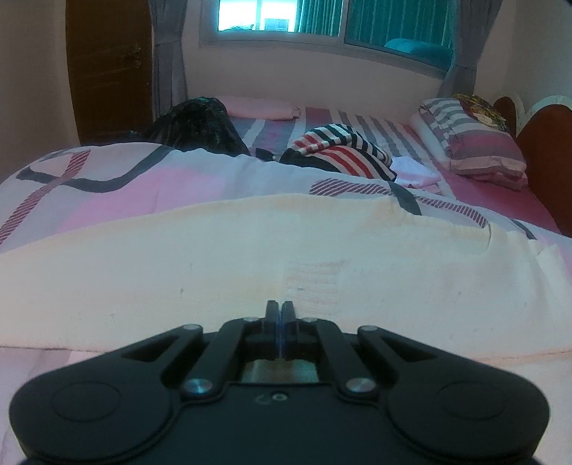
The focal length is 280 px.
> Farther one, pixel (199, 15) or pixel (258, 222)? Use a full sentence.
In terms of distance to the camera, between pixel (199, 15) and pixel (258, 222) the larger belongs to pixel (199, 15).
> which one closer to camera, pixel (304, 109) or pixel (89, 276)? Use a full sentence.
Of the two, pixel (304, 109) and pixel (89, 276), the one nearest the camera is pixel (89, 276).
> Report the depth value at pixel (343, 61). Answer in metres. Tell me briefly.
Pixel (343, 61) lies at roughly 1.41 m from the camera.
> Which one is closer to the lens, pixel (194, 93) or pixel (446, 159), in this image? Use a full sentence.
Of pixel (194, 93) and pixel (446, 159), nearest the camera position is pixel (446, 159).
> From pixel (194, 93), how far is pixel (446, 159), in metres? Tell me briefly.
As the crow flies, pixel (194, 93) to pixel (446, 159) is 1.52 m.
